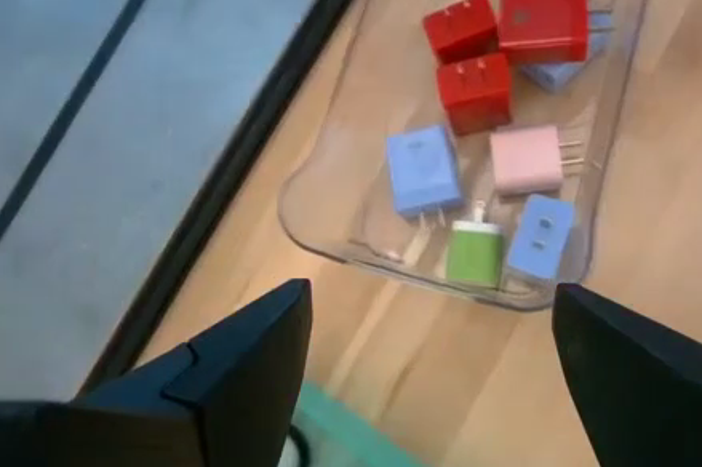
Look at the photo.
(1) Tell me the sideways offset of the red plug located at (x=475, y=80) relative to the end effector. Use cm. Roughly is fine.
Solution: About 5 centimeters to the right, I think.
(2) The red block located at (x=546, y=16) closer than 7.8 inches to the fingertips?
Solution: no
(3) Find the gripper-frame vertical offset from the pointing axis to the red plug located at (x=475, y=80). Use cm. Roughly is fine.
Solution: For the arm to point straight at the red plug located at (x=475, y=80), its up/down shift in the tool frame is 2 centimeters up.
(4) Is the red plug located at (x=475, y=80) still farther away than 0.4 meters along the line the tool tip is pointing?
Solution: no
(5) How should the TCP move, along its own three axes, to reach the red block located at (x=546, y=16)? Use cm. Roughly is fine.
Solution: It's 9 centimeters to the right, 6 centimeters up and 25 centimeters forward.
